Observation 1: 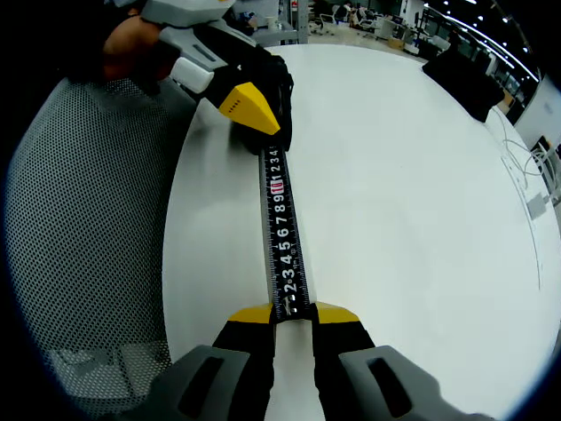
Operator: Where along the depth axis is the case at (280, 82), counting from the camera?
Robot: 13.3 centimetres
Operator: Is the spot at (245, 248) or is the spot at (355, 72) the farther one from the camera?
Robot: the spot at (355, 72)
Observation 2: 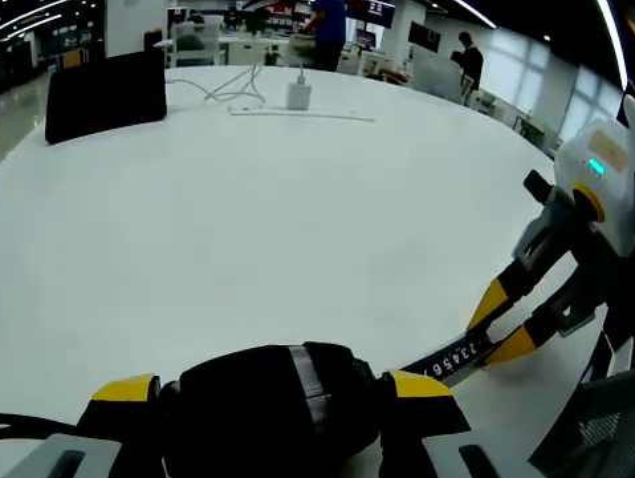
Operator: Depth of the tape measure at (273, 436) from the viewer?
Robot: 6.1 centimetres
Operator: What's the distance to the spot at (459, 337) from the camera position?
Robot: 19.1 centimetres
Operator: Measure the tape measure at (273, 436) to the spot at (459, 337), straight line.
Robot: 18.0 centimetres
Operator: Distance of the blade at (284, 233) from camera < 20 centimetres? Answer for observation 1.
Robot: yes
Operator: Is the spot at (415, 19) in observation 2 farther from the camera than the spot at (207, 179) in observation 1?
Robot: yes
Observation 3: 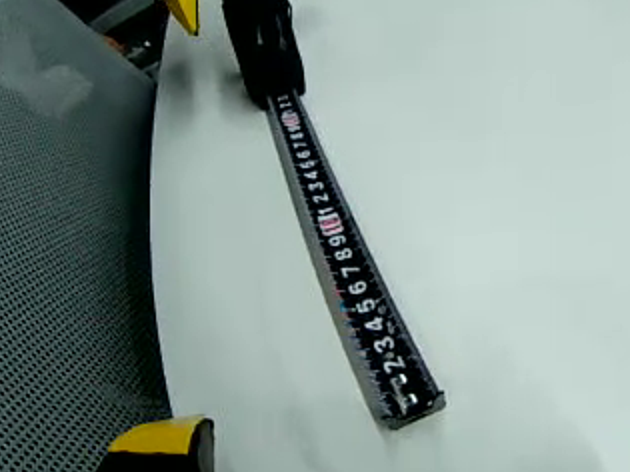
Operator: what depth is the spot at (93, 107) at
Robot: 32.3 centimetres
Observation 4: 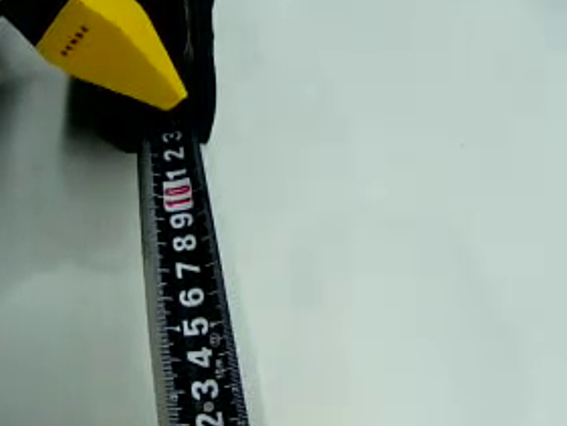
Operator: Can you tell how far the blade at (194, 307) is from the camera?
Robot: 13.1 centimetres
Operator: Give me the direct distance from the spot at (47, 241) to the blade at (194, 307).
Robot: 6.9 centimetres
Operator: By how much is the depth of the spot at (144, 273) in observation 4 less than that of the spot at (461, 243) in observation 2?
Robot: 13.7 centimetres
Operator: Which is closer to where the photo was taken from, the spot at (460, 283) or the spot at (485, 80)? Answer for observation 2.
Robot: the spot at (460, 283)
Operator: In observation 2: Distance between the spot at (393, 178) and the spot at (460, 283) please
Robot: 17.1 centimetres
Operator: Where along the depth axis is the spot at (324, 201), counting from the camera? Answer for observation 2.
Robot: 28.4 centimetres
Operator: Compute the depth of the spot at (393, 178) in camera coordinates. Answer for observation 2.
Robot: 35.6 centimetres
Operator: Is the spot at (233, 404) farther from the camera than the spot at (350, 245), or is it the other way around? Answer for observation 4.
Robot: the spot at (350, 245)
